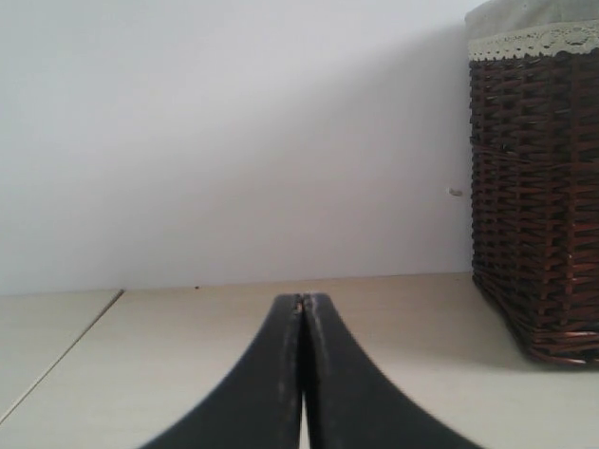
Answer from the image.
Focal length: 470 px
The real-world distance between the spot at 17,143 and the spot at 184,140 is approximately 22.9 cm.
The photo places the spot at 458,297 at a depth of 60.7 cm.
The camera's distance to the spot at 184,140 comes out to 62.8 cm.
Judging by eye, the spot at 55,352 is 55.9 cm from the camera.
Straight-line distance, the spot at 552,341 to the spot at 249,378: 45.9 cm.
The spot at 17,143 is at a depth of 63.8 cm.
